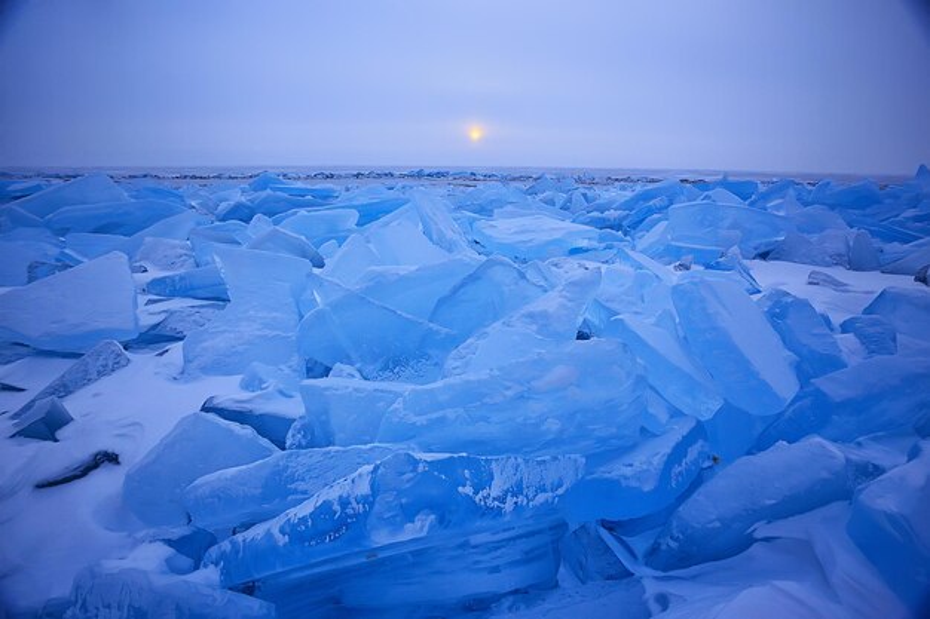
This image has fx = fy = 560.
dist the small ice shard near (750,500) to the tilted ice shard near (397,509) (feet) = 3
